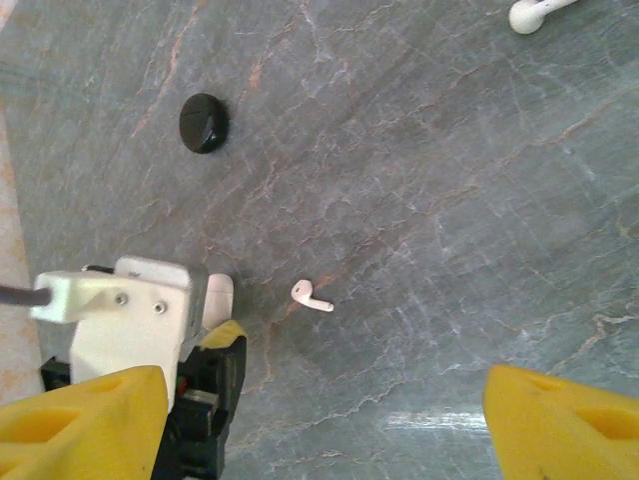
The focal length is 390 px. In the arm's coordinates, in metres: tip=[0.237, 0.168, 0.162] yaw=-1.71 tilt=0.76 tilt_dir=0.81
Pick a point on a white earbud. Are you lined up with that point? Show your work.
White earbud: at (303, 293)
Going straight down, the gripper lands at: (491, 291)
Offset right in the image ≈ -0.125 m
Offset up in the image ≈ -0.014 m
Image right, in the arm's axes = (cos(yaw), sin(yaw)) = (cos(-1.71), sin(-1.71)) = (-0.139, -0.990)
Image up, in the arm's axes = (-sin(yaw), cos(yaw)) = (0.990, -0.139)
Move = offset right · image right + offset up · image up = -0.125 · (-0.139, -0.990) + (-0.014) · (0.990, -0.139) = (0.004, 0.126) m
Goal = tip + move = (0.237, 0.168) + (0.004, 0.126) = (0.241, 0.294) m
Distance to move = √(0.004² + 0.126²) = 0.126 m
Lined up (within 0.02 m)? 0.126 ≥ 0.02, so no
